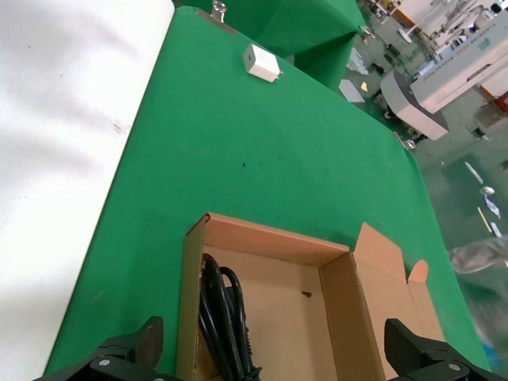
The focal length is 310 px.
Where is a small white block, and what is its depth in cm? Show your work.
Position in the image: (259, 61)
Opposite edges: (244, 55), (280, 72)
Apparent span = √((280 − 244)² + (72 − 55)²) = 40 px
Actual span ≈ 6.8 cm
Distance = focal length × actual span / apparent span = 310 × 6.8 / 40 = 52.7 cm
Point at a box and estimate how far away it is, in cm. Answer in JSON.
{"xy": [323, 336], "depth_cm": 32.8}
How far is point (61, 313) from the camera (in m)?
0.22
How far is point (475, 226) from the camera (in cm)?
284.9
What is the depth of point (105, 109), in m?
0.33
